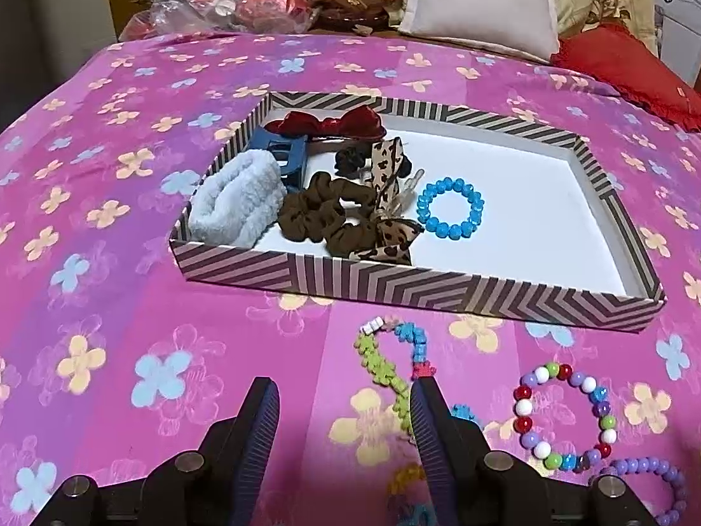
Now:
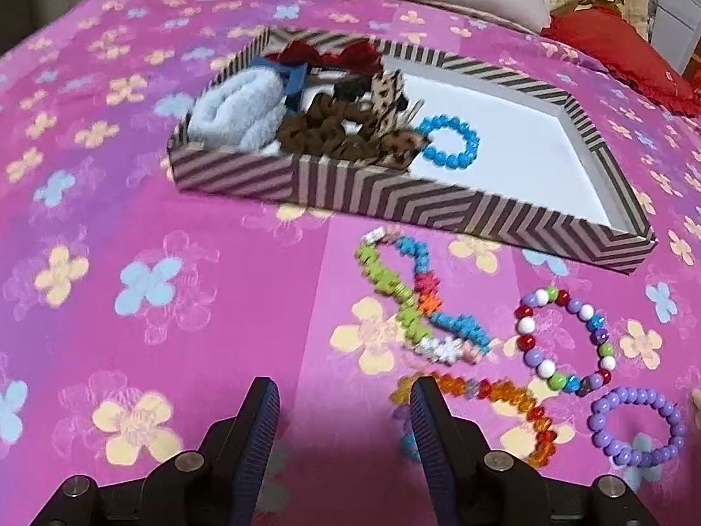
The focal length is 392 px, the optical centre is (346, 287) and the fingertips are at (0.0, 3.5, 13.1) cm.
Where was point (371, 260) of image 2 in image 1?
[370, 351]
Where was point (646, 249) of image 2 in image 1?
[655, 309]
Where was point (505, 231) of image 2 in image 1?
[506, 308]
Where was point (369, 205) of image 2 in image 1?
[367, 293]
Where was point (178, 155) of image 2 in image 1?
[180, 250]
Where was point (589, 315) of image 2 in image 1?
[591, 388]
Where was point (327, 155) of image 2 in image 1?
[326, 242]
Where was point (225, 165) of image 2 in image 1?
[225, 260]
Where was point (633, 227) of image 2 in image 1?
[642, 283]
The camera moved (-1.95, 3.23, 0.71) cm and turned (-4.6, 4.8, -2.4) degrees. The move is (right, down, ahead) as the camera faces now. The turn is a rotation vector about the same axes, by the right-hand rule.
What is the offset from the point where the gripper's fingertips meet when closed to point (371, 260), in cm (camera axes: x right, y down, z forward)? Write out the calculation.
Same point in image 1: (370, 351)
Lens distortion: small
Corrected for the turn = (370, 351) rotated by (4.6, -4.8, 2.4) degrees = (335, 319)
Shift in y = 319 - 260 = 59 px
Pixels from centre = 319 - 287 = 32 px
Depth = (focal length · move down - pixels from centre · move ahead) / shift = (392 · 3.23 - 32 · 0.71) / 59 = (1266.16 - 22.72) / 59 = 1243.44 / 59 = 21.1 cm
Right of the camera = (x - centre x) · depth / focal length = (371 - 346) · 21.1 / 392 = 1.3 cm
Down from the camera = (y - centre y) · depth / focal length = (260 - 287) · 21.1 / 392 = -1.5 cm
Offset = (right, down, depth) - fingertips = (1.3, -1.5, 21.1) - (0.0, 3.5, 13.1) = (1.3, -5.0, 8.0) cm
Between the fingers? no
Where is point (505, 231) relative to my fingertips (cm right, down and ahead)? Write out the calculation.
Same point in image 1: (506, 308)
Lens distortion: too large to triangulate
Depth ≈ 22.3 cm
Right of the camera ≈ 9.7 cm
Down from the camera ≈ -3.4 cm
Offset = (right, down, depth) - fingertips = (9.7, -3.4, 22.3) - (0.0, 3.5, 13.1) = (9.7, -6.9, 9.2) cm
Between the fingers? no
